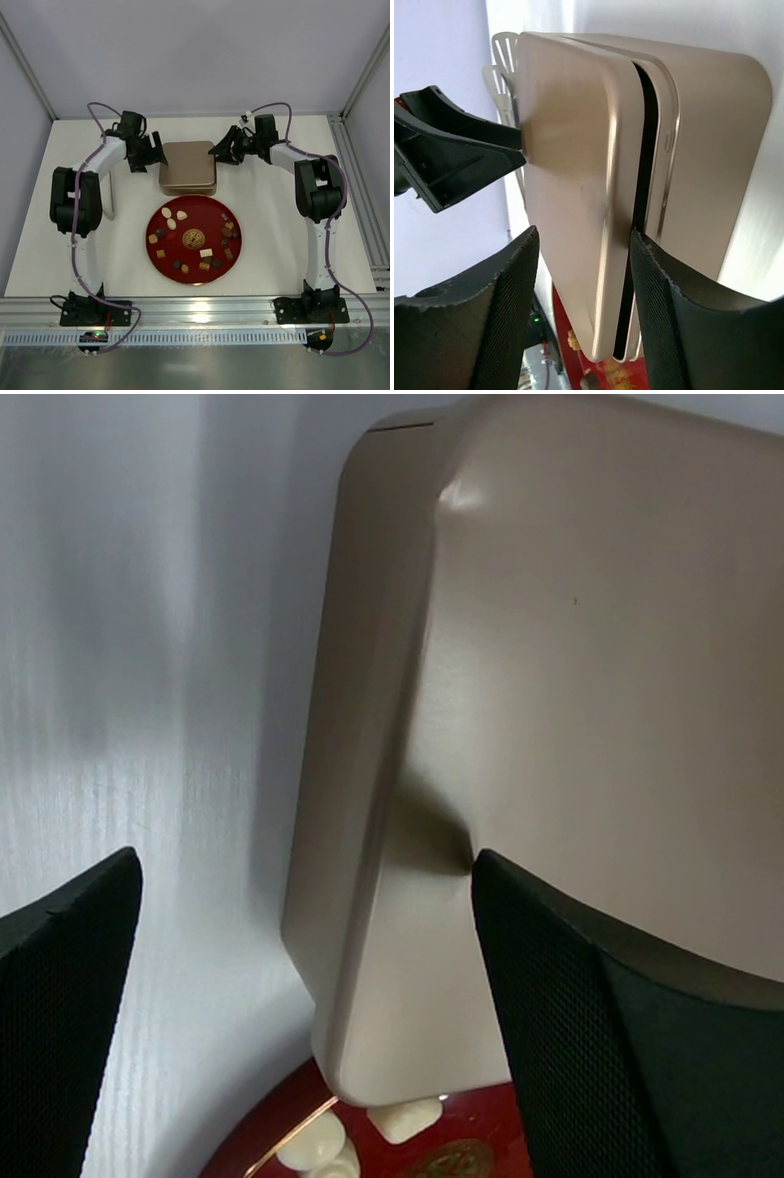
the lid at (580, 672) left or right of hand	Right
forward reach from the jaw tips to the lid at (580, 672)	2.8 centimeters
